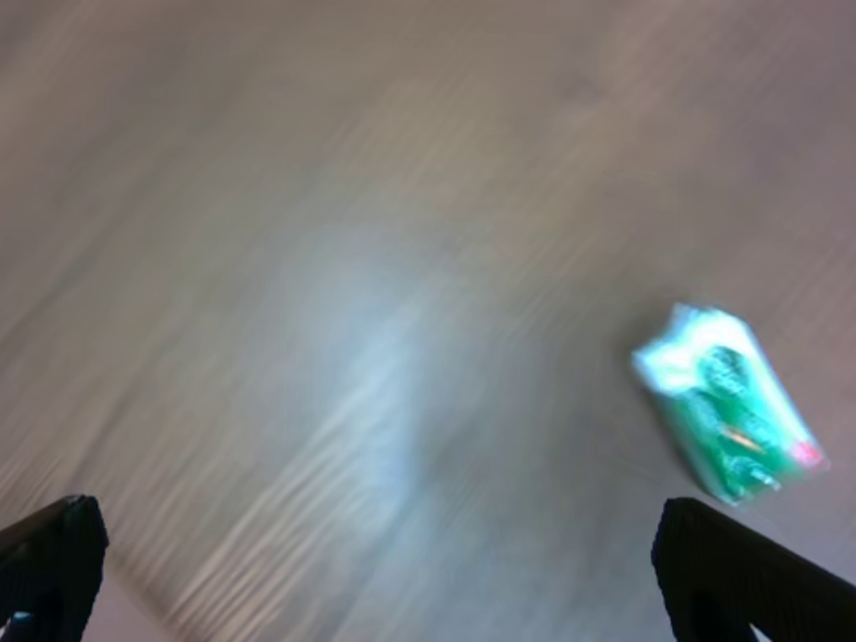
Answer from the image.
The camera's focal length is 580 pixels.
Along the viewing direction, how far away is the green packet? Roughly is fine.
Answer:
30 cm
Exercise: find the lateral displacement from the fingertips to the green packet. Roughly is fine.
Answer:
right: 20 cm
